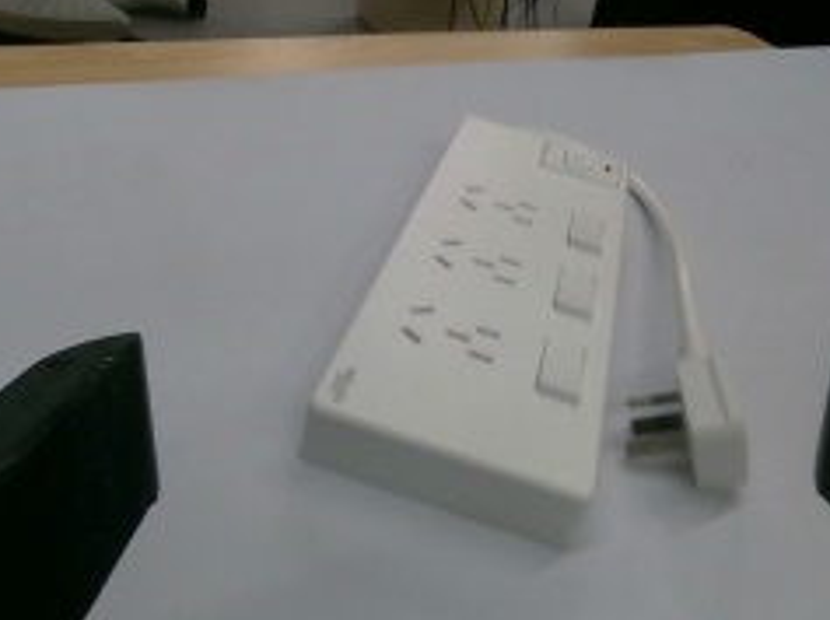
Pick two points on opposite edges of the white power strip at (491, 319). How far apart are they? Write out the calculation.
Physical size ≈ 8.2 cm
Endpoints: (377, 281), (607, 358)
Size in the image = √((607 − 377)² + (358 − 281)²) = 243 px
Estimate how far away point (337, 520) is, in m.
0.22
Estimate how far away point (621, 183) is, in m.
0.35
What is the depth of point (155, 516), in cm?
21.0
